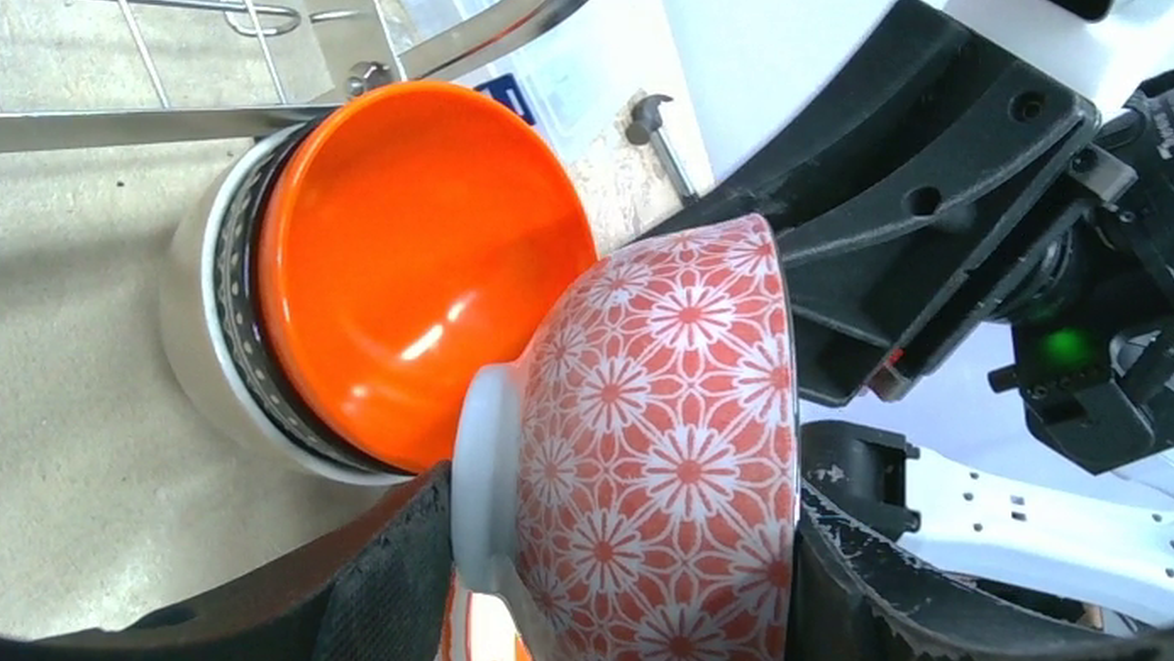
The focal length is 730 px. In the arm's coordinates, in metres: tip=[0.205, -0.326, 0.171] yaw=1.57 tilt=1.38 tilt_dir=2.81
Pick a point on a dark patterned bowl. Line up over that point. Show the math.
Dark patterned bowl: at (310, 434)
Going straight down, the gripper lands at: (172, 521)
Error right in the image ≈ -0.007 m, after correcting for the viewing angle (in raw pixels, the point is right of the landing spot)
Error up in the image ≈ 0.017 m
Image right, in the arm's axes = (cos(yaw), sin(yaw)) = (cos(1.57), sin(1.57)) = (0.001, 1.000)
Image up, in the arm's axes = (-sin(yaw), cos(yaw)) = (-1.000, 0.001)
Move = error right × image right + error up × image up = -0.007 × (0.001, 1.000) + 0.017 × (-1.000, 0.001) = (-0.017, -0.007) m
Target = tip + move = (0.205, -0.326) + (-0.017, -0.007) = (0.188, -0.333) m
Distance to move = √((-0.017)² + (-0.007)²) = 0.018 m
Already lined up (within 0.02 m)? 0.018 < 0.02, so yes
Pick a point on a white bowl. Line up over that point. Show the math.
White bowl: at (190, 329)
Going straight down, the gripper lands at: (172, 521)
Error right in the image ≈ -0.032 m, after correcting for the viewing angle (in raw pixels, the point is right of the landing spot)
Error up in the image ≈ 0.042 m
Image right, in the arm's axes = (cos(yaw), sin(yaw)) = (cos(1.57), sin(1.57)) = (0.001, 1.000)
Image up, in the arm's axes = (-sin(yaw), cos(yaw)) = (-1.000, 0.001)
Move = error right × image right + error up × image up = -0.032 × (0.001, 1.000) + 0.042 × (-1.000, 0.001) = (-0.042, -0.032) m
Target = tip + move = (0.205, -0.326) + (-0.042, -0.032) = (0.163, -0.358) m
Distance to move = √((-0.042)² + (-0.032)²) = 0.053 m
Already lined up (within 0.02 m)? 0.053 ≥ 0.02, so no
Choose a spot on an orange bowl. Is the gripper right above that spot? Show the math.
Orange bowl: at (424, 239)
Going straight down, the gripper lands at: (172, 521)
Error right in the image ≈ 0.020 m
Error up in the image ≈ 0.087 m
Image right, in the arm's axes = (cos(yaw), sin(yaw)) = (cos(1.57), sin(1.57)) = (0.001, 1.000)
Image up, in the arm's axes = (-sin(yaw), cos(yaw)) = (-1.000, 0.001)
Move = error right × image right + error up × image up = 0.020 × (0.001, 1.000) + 0.087 × (-1.000, 0.001) = (-0.087, 0.020) m
Target = tip + move = (0.205, -0.326) + (-0.087, 0.020) = (0.118, -0.306) m
Distance to move = √((-0.087)² + 0.020²) = 0.089 m
Lined up (within 0.02 m)? 0.089 ≥ 0.02, so no
